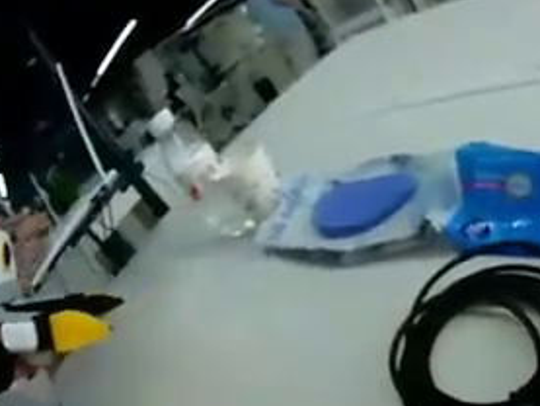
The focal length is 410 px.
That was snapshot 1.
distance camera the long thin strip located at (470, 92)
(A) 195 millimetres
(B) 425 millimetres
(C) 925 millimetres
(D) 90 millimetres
B
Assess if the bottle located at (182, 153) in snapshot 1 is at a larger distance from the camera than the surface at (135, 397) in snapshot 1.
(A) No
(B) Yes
B
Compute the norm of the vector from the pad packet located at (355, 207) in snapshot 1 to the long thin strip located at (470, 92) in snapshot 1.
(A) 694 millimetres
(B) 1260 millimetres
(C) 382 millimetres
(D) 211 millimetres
D
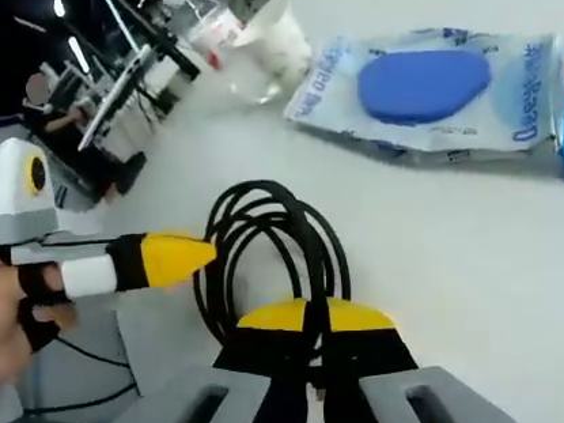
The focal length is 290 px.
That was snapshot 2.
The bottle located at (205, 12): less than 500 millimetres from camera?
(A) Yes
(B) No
A
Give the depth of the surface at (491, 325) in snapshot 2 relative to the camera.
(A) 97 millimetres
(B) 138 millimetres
A
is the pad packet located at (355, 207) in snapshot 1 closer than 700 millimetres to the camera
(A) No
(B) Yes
B
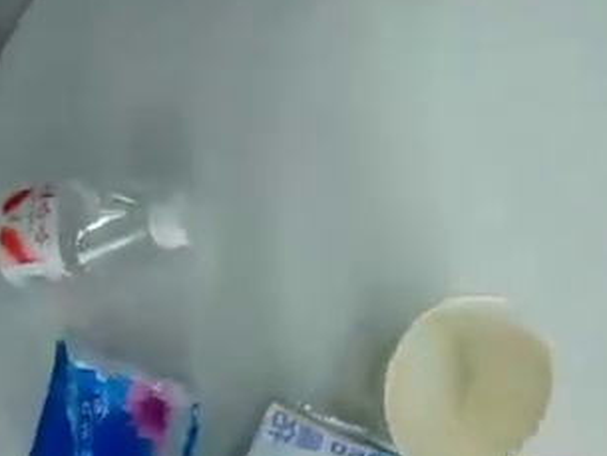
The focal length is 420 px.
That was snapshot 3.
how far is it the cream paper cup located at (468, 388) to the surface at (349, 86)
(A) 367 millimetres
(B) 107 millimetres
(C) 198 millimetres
C
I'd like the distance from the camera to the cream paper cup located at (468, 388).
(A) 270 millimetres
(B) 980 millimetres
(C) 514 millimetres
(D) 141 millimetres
D
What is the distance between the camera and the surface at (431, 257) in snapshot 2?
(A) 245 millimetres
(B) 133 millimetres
B
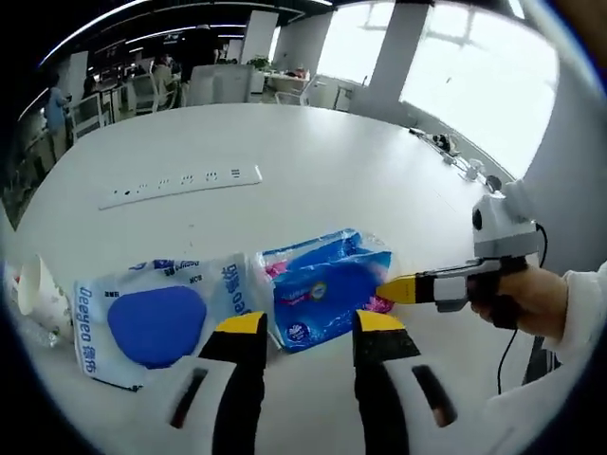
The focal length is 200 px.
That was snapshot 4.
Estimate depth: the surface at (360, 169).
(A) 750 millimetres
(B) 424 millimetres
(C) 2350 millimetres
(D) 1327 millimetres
B
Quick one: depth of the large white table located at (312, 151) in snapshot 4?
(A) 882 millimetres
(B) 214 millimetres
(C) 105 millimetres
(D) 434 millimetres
D
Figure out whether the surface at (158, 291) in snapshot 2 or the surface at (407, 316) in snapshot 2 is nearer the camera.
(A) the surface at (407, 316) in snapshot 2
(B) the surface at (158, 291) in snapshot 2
A
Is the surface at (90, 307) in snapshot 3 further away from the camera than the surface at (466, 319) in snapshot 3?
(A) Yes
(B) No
A
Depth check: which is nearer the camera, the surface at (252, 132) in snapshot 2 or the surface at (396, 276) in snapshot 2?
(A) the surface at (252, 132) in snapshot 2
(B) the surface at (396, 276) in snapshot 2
B
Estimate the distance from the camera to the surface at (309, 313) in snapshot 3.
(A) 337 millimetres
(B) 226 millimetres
B
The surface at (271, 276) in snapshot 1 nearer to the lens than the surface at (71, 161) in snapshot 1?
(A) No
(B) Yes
B
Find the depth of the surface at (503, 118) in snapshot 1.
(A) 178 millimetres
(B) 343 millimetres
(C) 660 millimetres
B
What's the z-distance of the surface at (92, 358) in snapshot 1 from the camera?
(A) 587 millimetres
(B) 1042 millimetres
A
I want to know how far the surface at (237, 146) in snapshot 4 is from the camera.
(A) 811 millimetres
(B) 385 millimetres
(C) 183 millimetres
B
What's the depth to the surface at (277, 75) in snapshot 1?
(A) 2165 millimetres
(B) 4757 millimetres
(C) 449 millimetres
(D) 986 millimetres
B
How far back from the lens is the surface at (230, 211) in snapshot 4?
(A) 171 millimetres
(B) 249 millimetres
B
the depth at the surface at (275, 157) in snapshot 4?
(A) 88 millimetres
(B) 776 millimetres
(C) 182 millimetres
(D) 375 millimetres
D
